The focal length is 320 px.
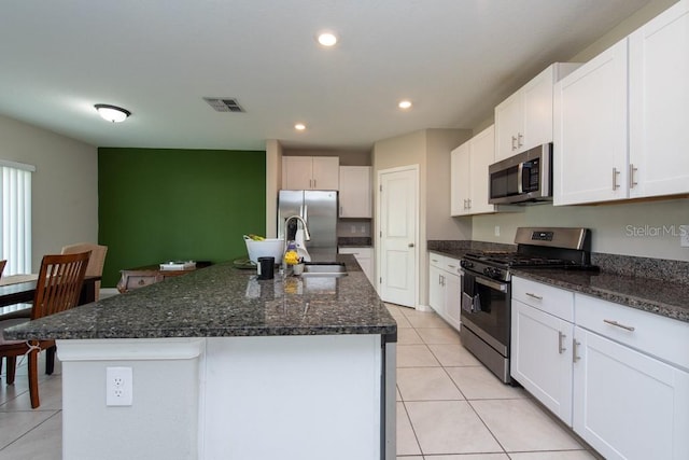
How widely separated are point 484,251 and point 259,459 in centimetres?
324

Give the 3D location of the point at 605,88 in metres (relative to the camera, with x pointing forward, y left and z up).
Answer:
(1.76, -1.42, 0.77)

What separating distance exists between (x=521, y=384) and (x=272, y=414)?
1.89 metres

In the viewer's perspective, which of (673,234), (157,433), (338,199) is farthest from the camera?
(338,199)

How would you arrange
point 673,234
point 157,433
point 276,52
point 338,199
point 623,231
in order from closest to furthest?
point 157,433 → point 673,234 → point 623,231 → point 276,52 → point 338,199

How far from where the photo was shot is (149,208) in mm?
5402

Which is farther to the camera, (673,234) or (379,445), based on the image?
(673,234)

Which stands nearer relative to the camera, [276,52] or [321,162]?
[276,52]

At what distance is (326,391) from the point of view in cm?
105

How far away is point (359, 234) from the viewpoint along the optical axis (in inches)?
218

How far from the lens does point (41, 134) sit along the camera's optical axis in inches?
169

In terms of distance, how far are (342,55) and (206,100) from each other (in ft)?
5.48

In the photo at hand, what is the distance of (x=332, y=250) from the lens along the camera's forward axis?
469 centimetres

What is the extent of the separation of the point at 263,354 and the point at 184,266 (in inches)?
169

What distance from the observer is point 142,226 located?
17.7ft

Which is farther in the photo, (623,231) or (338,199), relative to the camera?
(338,199)

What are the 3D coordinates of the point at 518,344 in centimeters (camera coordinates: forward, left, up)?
(220, -119, -78)

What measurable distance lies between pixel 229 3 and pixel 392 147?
313cm

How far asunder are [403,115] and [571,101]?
6.44 ft

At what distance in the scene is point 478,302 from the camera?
2.68 metres

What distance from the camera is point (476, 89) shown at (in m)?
3.07

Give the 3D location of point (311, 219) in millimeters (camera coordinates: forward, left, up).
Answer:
(4773, 485, 159)

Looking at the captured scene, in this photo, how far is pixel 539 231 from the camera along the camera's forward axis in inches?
108
